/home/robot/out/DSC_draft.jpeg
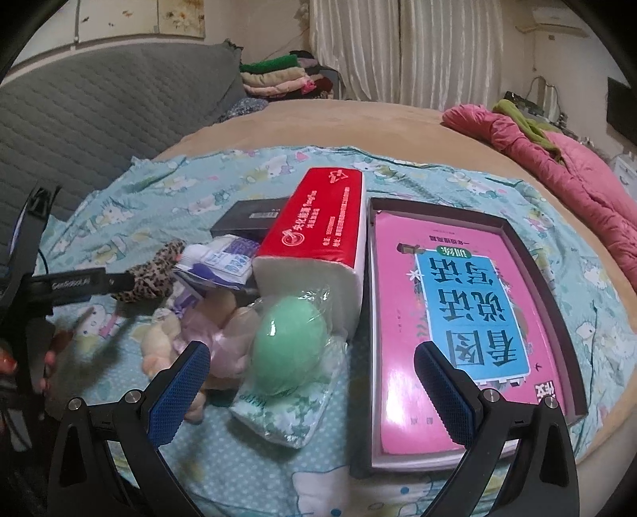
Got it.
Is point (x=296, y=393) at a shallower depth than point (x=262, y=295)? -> Yes
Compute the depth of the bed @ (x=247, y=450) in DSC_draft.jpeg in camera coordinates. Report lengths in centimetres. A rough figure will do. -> 14 cm
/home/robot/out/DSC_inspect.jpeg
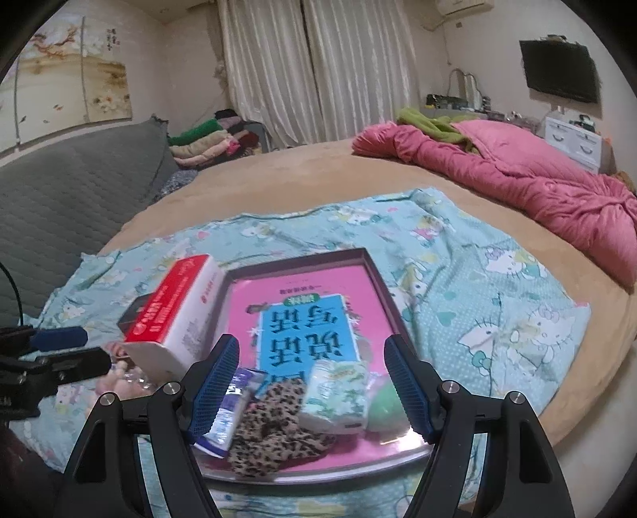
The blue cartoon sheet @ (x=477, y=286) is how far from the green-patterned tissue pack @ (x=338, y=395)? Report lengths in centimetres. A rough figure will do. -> 25 cm
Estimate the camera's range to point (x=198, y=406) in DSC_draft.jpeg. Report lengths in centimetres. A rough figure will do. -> 14 cm
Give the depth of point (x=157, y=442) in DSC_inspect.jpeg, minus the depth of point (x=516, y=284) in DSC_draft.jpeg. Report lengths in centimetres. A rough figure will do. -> -18 cm
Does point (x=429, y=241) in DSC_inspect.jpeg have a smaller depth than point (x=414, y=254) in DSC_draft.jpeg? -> No
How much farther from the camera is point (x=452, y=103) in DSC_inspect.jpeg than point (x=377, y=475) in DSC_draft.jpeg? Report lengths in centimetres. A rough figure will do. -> 202 cm
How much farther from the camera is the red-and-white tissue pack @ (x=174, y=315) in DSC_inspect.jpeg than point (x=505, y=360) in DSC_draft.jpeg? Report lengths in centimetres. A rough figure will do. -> 7 cm
